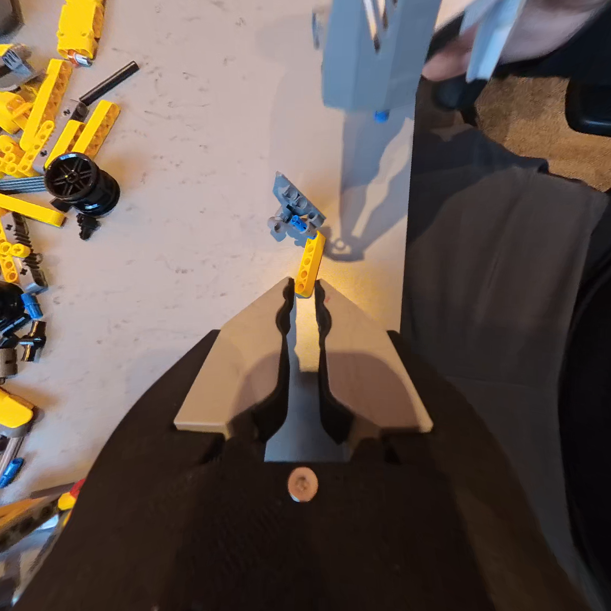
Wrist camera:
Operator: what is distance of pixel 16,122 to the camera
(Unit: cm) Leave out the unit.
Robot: 17.2
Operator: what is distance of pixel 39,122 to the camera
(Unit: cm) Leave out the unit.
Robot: 17.1
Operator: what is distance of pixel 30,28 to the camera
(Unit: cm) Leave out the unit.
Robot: 19.3
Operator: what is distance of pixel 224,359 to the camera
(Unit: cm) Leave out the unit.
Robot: 8.2
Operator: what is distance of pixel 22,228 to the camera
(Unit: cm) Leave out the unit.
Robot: 16.4
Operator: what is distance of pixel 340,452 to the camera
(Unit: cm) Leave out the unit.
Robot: 14.0
